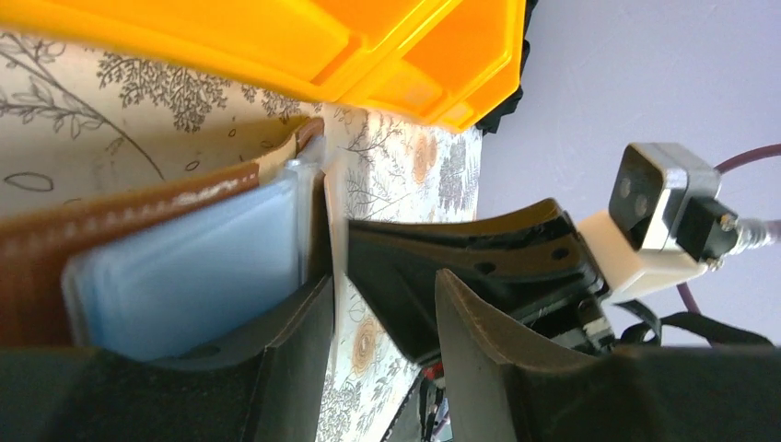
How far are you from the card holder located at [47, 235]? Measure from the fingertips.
About 3.9 in.

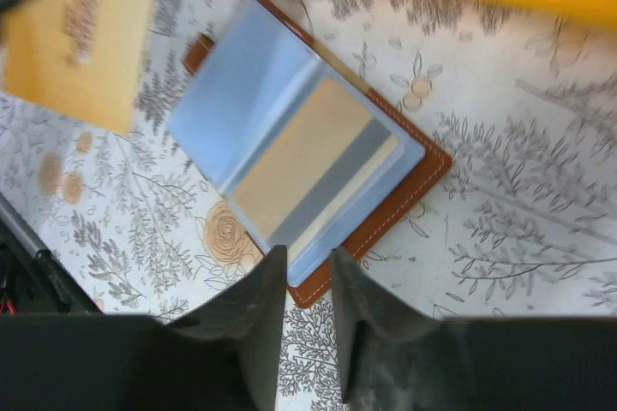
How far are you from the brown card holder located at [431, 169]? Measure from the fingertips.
About 2.6 in.

